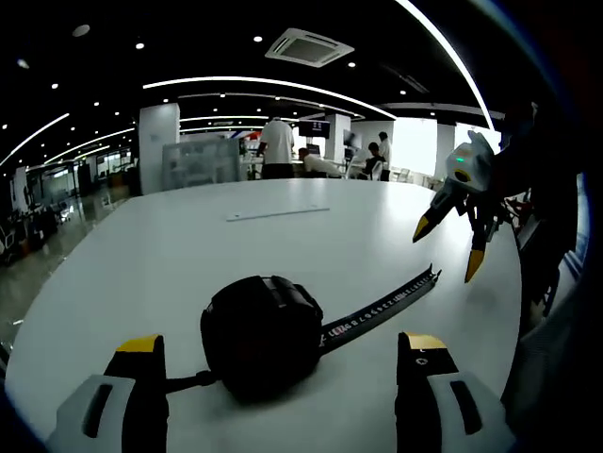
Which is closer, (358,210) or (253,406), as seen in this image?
(253,406)

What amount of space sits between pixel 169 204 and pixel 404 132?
21.394 ft

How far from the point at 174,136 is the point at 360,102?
4.92 m

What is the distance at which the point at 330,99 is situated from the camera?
15.343 feet

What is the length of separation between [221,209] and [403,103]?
595.3 cm

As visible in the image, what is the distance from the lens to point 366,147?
5.97 meters

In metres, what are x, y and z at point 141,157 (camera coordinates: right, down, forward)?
(-3.631, -2.031, 3.580)

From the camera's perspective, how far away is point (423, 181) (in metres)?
4.33

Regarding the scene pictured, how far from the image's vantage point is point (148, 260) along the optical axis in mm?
284

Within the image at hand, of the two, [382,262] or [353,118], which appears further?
[353,118]

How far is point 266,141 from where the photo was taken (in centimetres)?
275.5

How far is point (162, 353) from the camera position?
0.07 m

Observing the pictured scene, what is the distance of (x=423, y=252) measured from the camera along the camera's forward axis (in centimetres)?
34.7

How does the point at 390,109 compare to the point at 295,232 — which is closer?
the point at 295,232

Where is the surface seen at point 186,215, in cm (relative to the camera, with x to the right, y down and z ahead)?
(-29.0, -6.8, 50.0)

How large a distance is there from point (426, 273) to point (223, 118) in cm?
680.9

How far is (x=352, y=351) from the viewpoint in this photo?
0.530 ft
